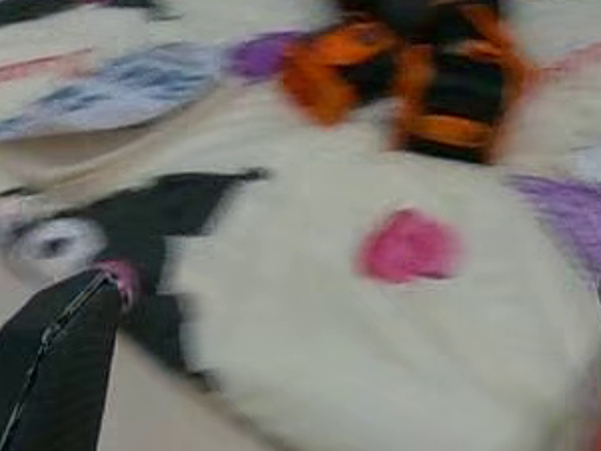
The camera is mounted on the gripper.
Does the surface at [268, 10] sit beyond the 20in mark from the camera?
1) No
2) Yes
2
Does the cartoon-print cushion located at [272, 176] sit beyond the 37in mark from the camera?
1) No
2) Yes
1
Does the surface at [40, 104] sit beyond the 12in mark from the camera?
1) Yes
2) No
1
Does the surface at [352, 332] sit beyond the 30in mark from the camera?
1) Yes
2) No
2
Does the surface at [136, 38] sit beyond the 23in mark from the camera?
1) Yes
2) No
1
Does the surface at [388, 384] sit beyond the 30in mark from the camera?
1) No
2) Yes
1
